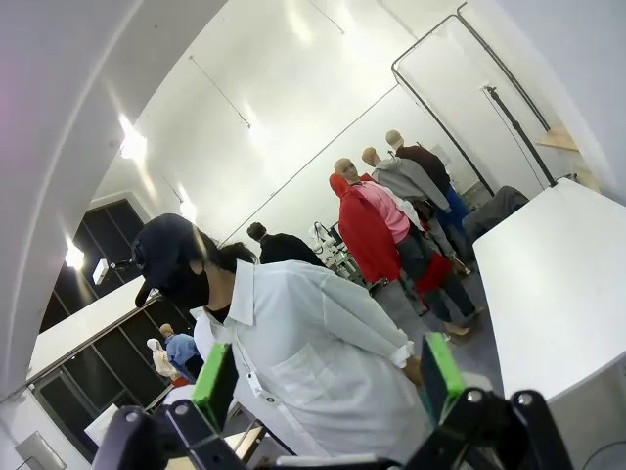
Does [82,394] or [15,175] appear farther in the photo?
[82,394]

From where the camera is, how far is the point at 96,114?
135.7 cm

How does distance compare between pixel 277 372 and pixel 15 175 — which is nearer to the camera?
pixel 277 372

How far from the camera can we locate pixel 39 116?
1.05 meters

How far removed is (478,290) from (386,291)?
1.89 metres

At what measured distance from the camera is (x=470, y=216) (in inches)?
87.60

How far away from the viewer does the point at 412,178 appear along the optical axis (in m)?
3.15

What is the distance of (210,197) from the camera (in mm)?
6235

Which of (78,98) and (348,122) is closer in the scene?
(78,98)

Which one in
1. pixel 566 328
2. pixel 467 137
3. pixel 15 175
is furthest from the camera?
pixel 467 137

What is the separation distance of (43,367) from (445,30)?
7615 mm

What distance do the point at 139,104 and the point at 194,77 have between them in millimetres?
4790

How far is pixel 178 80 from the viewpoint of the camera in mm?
5676

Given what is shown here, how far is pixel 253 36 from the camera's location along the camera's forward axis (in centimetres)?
510.1

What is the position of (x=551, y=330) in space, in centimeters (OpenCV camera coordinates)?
(58.8, 21.3, 71.8)

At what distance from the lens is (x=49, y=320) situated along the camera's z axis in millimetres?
4962

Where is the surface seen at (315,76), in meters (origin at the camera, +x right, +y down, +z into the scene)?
(0.021, -2.639, 5.124)

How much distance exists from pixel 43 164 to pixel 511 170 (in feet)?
12.64

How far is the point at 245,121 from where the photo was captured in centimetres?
562.8

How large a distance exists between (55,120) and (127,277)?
5.83m

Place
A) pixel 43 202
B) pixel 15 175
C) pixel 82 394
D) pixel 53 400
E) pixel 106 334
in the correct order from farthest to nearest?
pixel 106 334
pixel 82 394
pixel 53 400
pixel 43 202
pixel 15 175

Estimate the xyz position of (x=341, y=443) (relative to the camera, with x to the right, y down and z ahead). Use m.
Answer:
(0.068, 0.487, 0.771)

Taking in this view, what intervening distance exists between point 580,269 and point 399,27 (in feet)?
16.80
